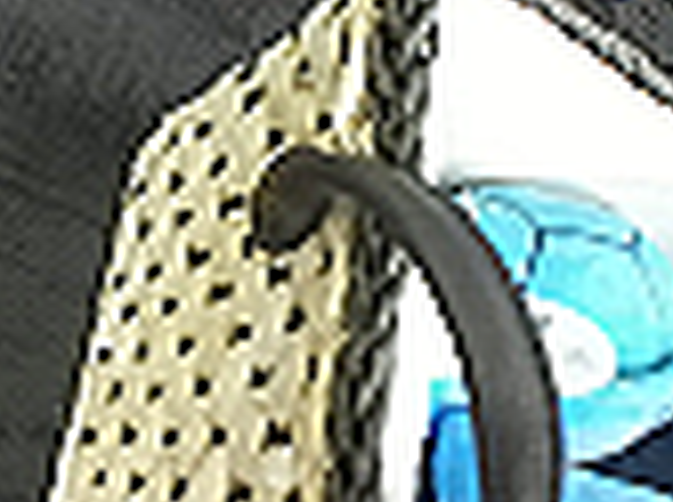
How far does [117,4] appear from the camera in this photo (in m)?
0.686

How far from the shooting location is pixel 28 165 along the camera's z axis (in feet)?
1.983

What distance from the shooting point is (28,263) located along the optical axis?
59.1 cm

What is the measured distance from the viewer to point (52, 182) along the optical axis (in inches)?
24.26

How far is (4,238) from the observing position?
58.1 cm

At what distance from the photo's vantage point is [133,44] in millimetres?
692

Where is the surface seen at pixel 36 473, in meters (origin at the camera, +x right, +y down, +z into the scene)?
(-0.238, 0.177, 0.567)

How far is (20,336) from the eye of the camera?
0.578m

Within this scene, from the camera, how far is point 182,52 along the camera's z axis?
2.386 ft

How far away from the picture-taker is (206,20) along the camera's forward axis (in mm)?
755

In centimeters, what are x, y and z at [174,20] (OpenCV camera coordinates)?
(-16.1, -22.8, 72.7)

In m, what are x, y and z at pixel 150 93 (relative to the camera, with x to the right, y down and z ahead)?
(-0.177, -0.150, 0.695)
